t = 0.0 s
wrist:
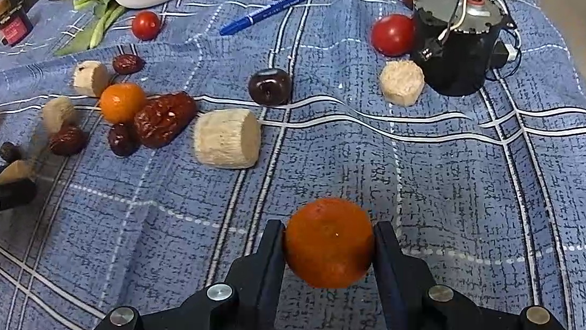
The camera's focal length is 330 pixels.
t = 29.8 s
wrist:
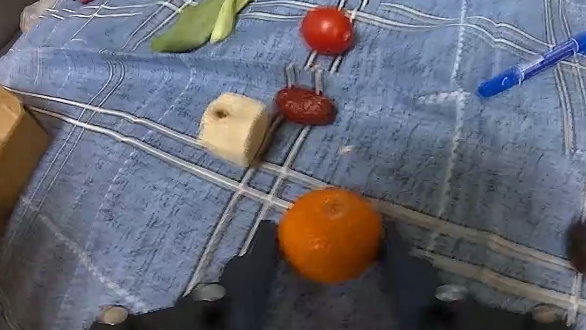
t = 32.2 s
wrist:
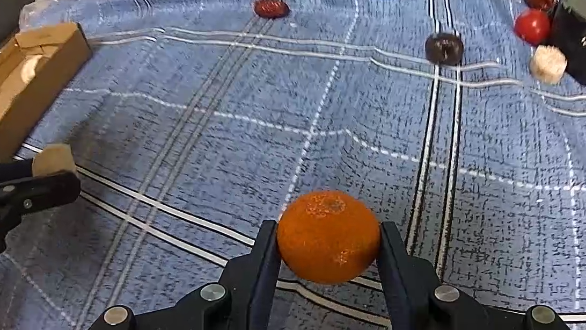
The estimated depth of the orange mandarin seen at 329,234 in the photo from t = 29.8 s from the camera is 4.0 inches.
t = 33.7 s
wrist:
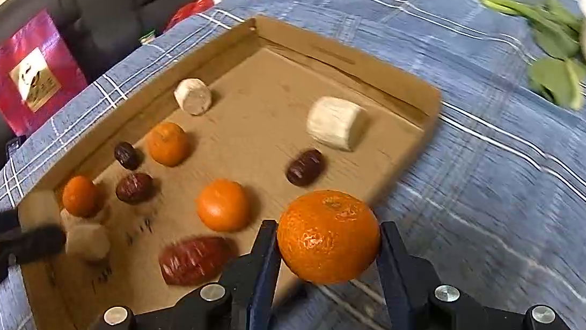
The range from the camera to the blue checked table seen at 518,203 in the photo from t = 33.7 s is 7.5 inches.
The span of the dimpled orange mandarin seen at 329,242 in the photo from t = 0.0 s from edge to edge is 1.2 inches.
